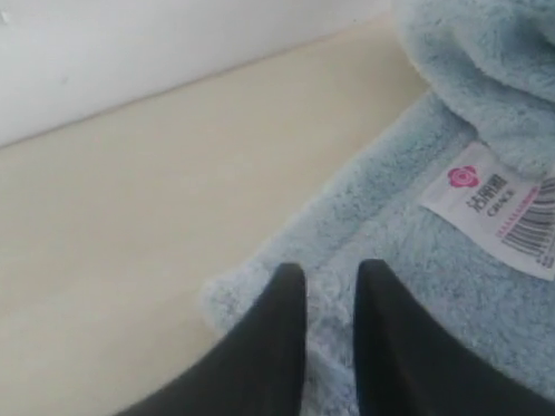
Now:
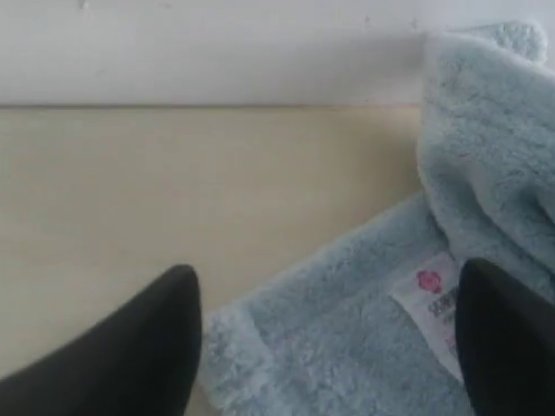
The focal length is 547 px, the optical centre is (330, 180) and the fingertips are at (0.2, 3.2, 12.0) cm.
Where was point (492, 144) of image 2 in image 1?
out of view
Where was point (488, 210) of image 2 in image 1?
[490, 71]
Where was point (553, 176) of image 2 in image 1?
out of view
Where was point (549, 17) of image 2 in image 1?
out of view
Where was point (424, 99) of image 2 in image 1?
out of view
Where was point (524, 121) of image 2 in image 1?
out of view
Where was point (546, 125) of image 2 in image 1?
out of view
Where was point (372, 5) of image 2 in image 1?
out of view
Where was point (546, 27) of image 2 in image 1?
out of view
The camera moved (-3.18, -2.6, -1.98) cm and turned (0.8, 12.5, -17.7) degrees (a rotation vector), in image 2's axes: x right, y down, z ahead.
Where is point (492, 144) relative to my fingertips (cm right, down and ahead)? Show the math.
Match in image 1: out of view, so can't triangulate
Depth ≈ 15.8 cm
Right of the camera = (x − centre x) × depth ÷ focal length = (492 − 330) × 15.8 ÷ 547 = 4.7 cm
Down from the camera = (y − centre y) × depth ÷ focal length = (144 − 180) × 15.8 ÷ 547 = -1.0 cm
Offset = (right, down, depth) − fingertips = (4.7, -1.0, 15.8) − (0.2, 3.2, 12.0) = (4.5, -4.2, 3.8) cm
If I closed now, would that point be between the fingertips? no
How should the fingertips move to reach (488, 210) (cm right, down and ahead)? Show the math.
Match in image 1: (490, 71)
Lens distortion: small
Corrected for the turn = (490, 71) rotated by (-0.8, -12.5, 17.7) degrees = (391, 117)
Parallax in x = 391 − 488 = -97 px
Pixels from centre = 391 − 330 = 61 px
Depth = (focal length × move right − pixels from centre × move ahead) ÷ parallax = (547 × (-3.18) − 61 × (-1.98)) ÷ (-97) = (-1739.46 − (-120.78)) ÷ (-97) = -1618.68 ÷ (-97) = 16.7 cm
Right of the camera = (x − centre x) × depth ÷ focal length = (488 − 330) × 16.7 ÷ 547 = 4.8 cm
Down from the camera = (y − centre y) × depth ÷ focal length = (210 − 180) × 16.7 ÷ 547 = 0.9 cm
Offset = (right, down, depth) − fingertips = (4.8, 0.9, 16.7) − (0.2, 3.2, 12.0) = (4.6, -2.3, 4.7) cm
If I closed now, would that point be between the fingertips? no
